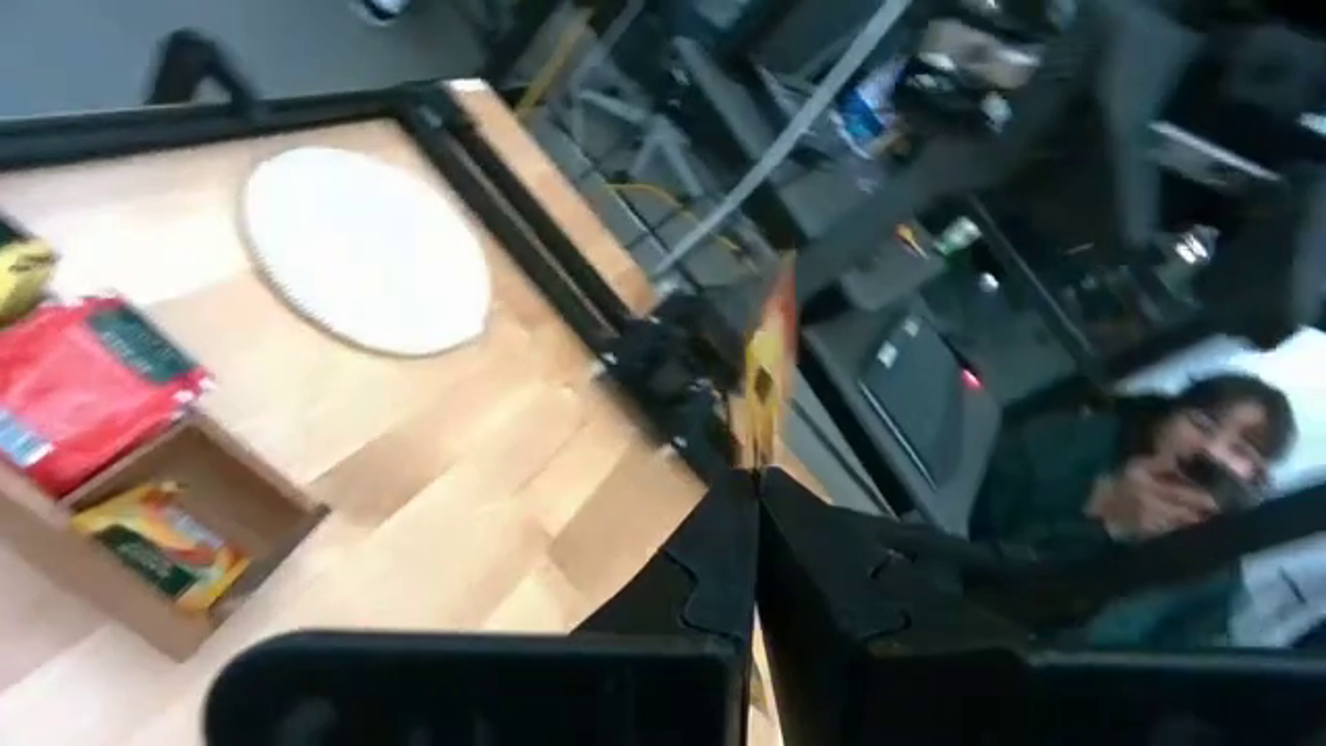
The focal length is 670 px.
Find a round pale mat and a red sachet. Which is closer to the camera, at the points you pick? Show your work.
Round pale mat: pixel (365, 247), depth ~ 52.0 cm
Red sachet: pixel (94, 384), depth ~ 30.2 cm
Compare the depths: 30.2 < 52.0
Answer: red sachet
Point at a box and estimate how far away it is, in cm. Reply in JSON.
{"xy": [245, 498], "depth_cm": 35.1}
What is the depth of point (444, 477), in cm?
47.6
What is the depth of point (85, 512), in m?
0.290
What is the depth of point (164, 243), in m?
0.417
